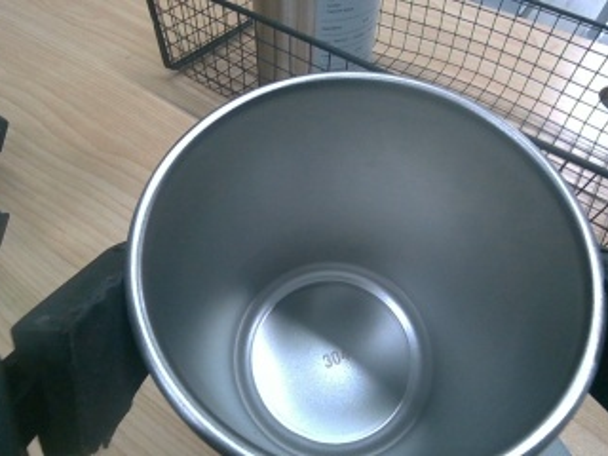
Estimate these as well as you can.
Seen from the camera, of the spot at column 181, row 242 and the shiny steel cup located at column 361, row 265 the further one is the shiny steel cup located at column 361, row 265.
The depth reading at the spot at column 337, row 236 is 11.6 centimeters.
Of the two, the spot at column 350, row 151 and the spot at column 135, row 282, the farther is the spot at column 350, row 151.
